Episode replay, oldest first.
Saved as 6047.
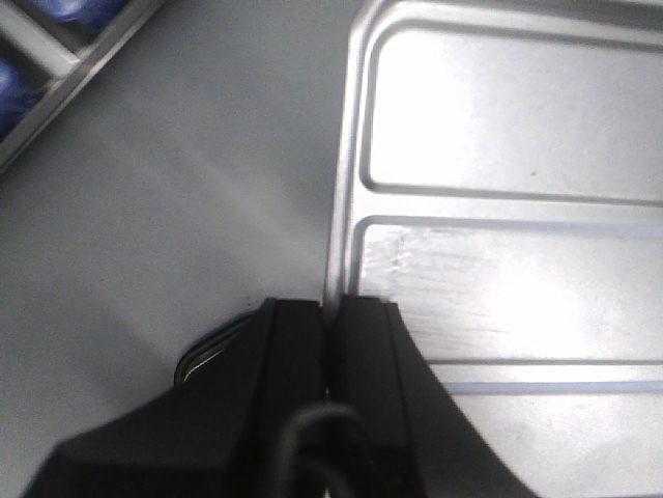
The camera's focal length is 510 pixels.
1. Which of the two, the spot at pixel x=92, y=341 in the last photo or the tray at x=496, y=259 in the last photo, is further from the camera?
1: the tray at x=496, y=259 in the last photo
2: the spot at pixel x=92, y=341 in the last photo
2
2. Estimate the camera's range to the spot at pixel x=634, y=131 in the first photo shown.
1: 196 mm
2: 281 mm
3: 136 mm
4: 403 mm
3
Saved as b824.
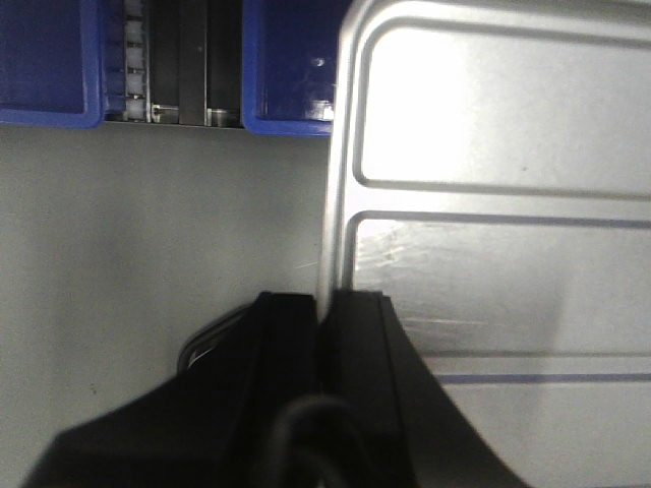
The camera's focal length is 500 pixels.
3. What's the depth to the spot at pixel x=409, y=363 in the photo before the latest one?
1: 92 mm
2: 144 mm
1
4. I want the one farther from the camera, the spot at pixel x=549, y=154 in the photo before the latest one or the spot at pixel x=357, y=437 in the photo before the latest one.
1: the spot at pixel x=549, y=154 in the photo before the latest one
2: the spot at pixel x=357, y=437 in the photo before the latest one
1
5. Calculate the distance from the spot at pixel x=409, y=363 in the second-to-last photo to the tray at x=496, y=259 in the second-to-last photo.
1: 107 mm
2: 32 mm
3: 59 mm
3
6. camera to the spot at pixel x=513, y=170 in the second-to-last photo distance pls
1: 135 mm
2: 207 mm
1
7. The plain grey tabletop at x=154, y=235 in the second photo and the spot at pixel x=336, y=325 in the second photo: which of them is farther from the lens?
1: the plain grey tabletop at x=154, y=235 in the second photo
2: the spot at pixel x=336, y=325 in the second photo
1
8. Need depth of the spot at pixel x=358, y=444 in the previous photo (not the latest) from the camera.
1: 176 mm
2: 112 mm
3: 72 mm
3
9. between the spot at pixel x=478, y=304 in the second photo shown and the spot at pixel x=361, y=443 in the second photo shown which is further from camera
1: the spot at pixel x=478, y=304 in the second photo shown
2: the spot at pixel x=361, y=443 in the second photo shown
1
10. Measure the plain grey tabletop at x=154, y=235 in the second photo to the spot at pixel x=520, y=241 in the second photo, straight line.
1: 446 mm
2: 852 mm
2
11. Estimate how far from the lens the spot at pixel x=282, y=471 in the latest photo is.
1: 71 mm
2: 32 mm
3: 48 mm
1
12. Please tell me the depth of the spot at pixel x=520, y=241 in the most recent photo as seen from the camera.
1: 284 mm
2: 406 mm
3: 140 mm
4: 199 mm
3
